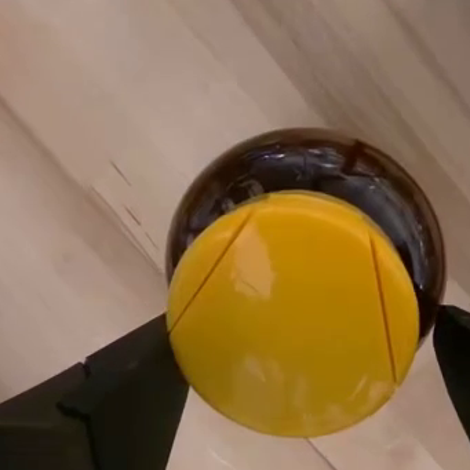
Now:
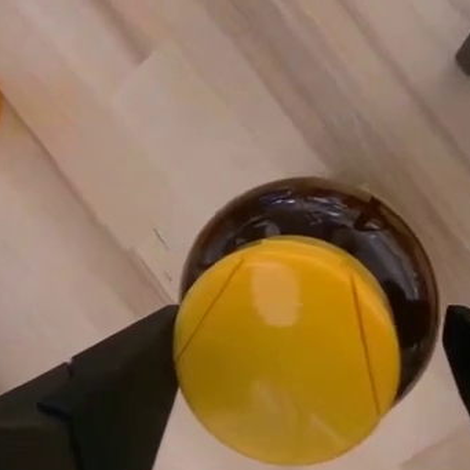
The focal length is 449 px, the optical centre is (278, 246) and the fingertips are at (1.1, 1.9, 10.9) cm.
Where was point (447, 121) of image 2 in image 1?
[429, 38]
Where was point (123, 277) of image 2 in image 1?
[82, 217]
